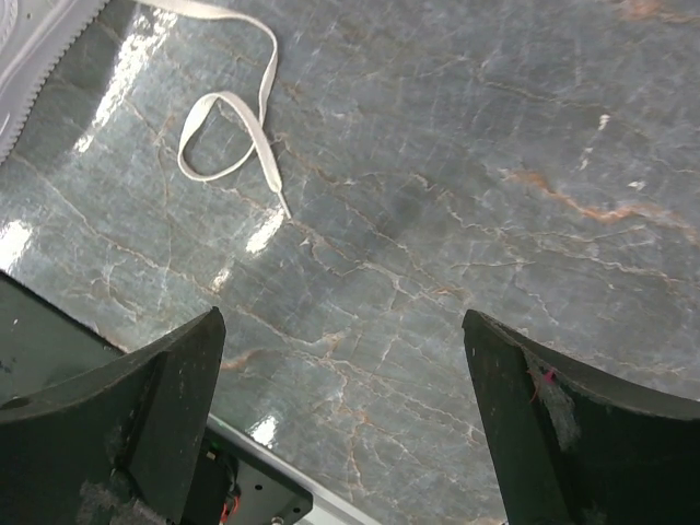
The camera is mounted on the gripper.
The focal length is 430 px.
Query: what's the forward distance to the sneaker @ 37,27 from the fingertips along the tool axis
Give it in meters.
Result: 0.121 m
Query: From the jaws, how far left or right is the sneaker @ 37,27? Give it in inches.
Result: left 5.3 in
